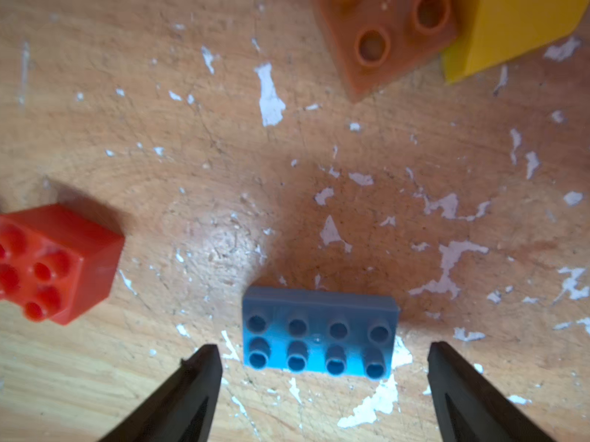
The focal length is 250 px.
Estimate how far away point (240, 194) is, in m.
0.10
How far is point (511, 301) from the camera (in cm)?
10.6
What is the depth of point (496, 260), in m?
0.10
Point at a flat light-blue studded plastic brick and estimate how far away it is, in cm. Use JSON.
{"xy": [316, 332], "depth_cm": 9.8}
